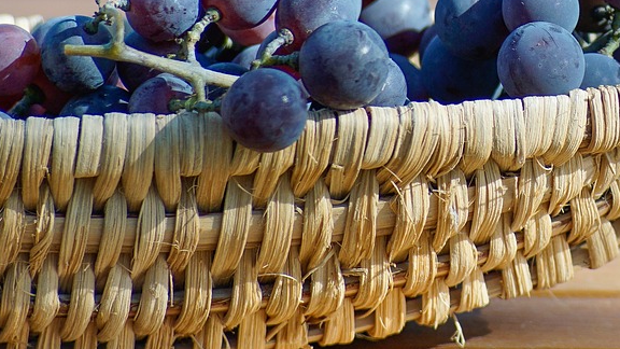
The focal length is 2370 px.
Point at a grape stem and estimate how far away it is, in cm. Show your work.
Location: (158, 60)
Edges: (67, 44), (237, 79)
Span in pixels = sqrt((237 - 67)^2 + (79 - 44)^2) = 174 px
Real span ≈ 3.3 cm
Depth = focal length * real span / span in pixels = 2370 * 3.3 / 174 = 44.9 cm
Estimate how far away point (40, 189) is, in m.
0.450
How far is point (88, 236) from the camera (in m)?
0.452
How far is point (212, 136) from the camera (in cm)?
45.0
